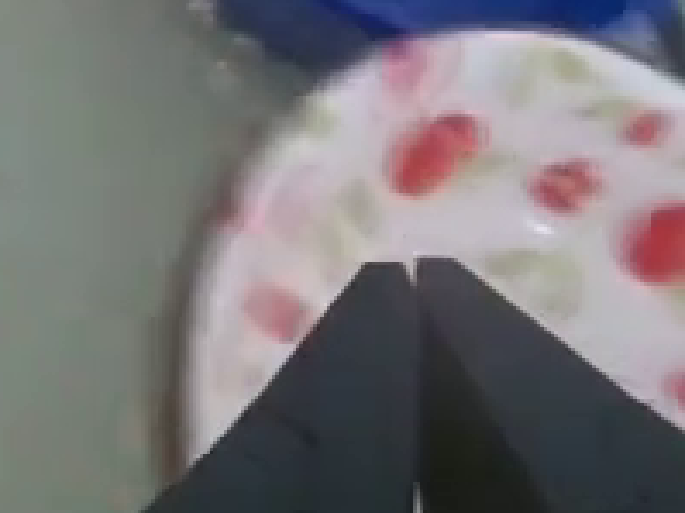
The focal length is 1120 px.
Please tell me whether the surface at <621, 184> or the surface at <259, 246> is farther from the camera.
The surface at <621, 184>
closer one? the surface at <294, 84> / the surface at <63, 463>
The surface at <63, 463>
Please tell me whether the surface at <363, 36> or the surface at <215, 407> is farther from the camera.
The surface at <363, 36>
